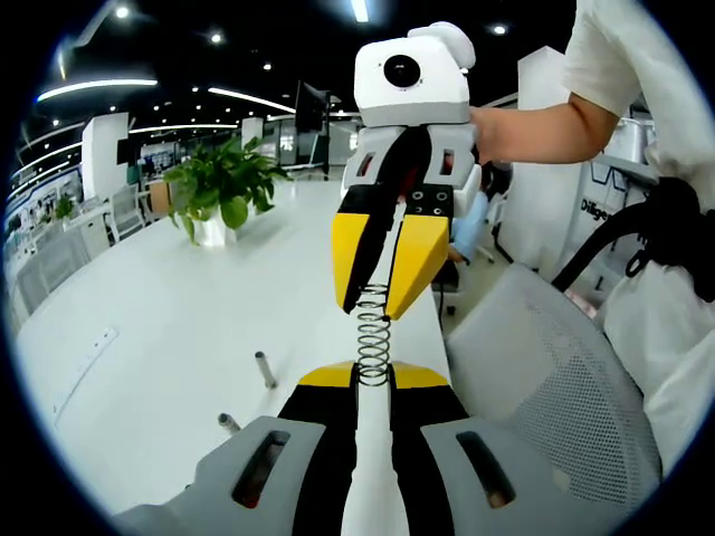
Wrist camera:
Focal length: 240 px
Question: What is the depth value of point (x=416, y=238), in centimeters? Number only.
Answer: 10

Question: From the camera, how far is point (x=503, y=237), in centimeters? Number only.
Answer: 267

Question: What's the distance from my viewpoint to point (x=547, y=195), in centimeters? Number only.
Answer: 176

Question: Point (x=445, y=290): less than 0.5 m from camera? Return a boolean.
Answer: false

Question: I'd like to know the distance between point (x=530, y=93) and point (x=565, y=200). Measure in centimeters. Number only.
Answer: 136

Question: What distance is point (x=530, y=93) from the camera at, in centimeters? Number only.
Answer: 167

